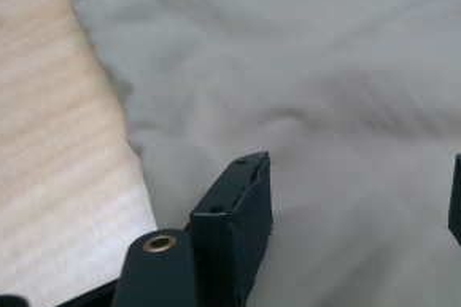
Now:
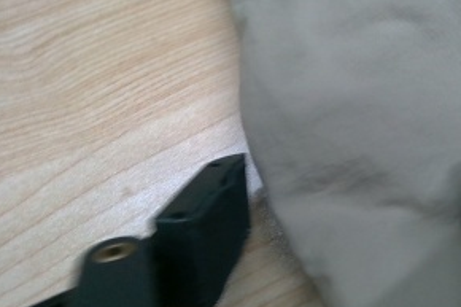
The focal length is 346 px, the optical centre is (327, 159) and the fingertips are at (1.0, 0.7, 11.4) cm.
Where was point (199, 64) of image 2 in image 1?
[83, 131]
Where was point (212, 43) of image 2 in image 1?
[94, 111]
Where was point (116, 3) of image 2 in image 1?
out of view
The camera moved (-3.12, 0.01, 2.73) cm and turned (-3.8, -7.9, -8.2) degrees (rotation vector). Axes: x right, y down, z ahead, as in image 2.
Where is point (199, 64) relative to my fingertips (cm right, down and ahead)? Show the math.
Match in image 1: (83, 131)
Lens distortion: small
With the camera's turn undone = (83, 131) rotated by (3.8, 7.9, 8.2) degrees = (154, 82)
Parallax in x = 154 − 199 = -45 px
Pixels from centre = 154 − 327 = -173 px
Depth = (focal length × move right − pixels from centre × move ahead) ÷ parallax = (346 × (-3.12) − (-173) × 2.73) ÷ (-45) = (-1079.52 − (-472.29)) ÷ (-45) = -607.23 ÷ (-45) = 13.5 cm
Right of the camera = (x − centre x) × depth ÷ focal length = (199 − 327) × 13.5 ÷ 346 = -5.0 cm
Down from the camera = (y − centre y) × depth ÷ focal length = (64 − 159) × 13.5 ÷ 346 = -3.7 cm
From the fingertips = (right, down, depth) − fingertips = (-5.0, -3.7, 13.5) − (1.0, 0.7, 11.4) = (-6.0, -4.4, 2.1) cm
Between the fingers? no
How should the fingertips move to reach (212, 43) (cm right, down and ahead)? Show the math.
Match in image 1: (94, 111)
Lens distortion: small
With the camera's turn undone = (94, 111) rotated by (3.8, 7.9, 8.2) degrees = (165, 64)
Parallax in x = 165 − 212 = -47 px
Pixels from centre = 165 − 327 = -162 px
Depth = (focal length × move right − pixels from centre × move ahead) ÷ parallax = (346 × (-3.12) − (-162) × 2.73) ÷ (-47) = (-1079.52 − (-442.26)) ÷ (-47) = -637.26 ÷ (-47) = 13.6 cm
Right of the camera = (x − centre x) × depth ÷ focal length = (212 − 327) × 13.6 ÷ 346 = -4.5 cm
Down from the camera = (y − centre y) × depth ÷ focal length = (43 − 159) × 13.6 ÷ 346 = -4.6 cm
From the fingertips = (right, down, depth) − fingertips = (-4.5, -4.6, 13.6) − (1.0, 0.7, 11.4) = (-5.5, -5.3, 2.2) cm
Between the fingers? no
